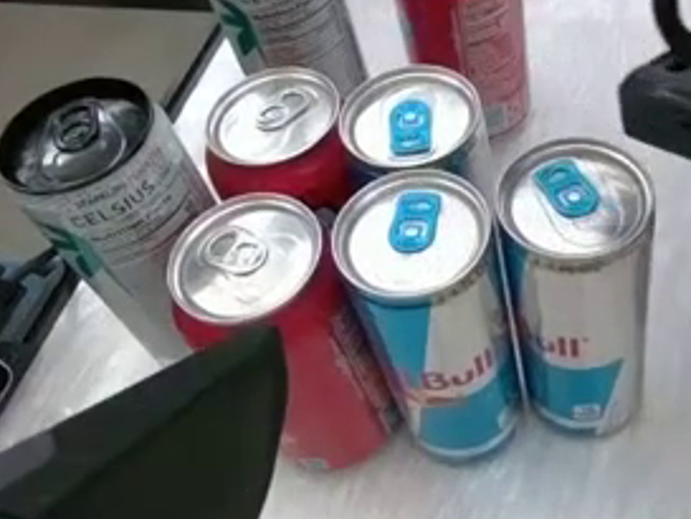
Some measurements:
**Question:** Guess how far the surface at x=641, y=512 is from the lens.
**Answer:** 32.2 centimeters

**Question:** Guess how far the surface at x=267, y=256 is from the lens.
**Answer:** 28.8 centimeters

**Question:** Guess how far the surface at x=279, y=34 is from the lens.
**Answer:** 35.7 centimeters

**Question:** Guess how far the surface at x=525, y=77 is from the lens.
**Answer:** 43.3 centimeters

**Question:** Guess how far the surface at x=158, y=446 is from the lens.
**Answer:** 7.9 centimeters

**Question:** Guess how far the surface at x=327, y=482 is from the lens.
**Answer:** 36.8 centimeters

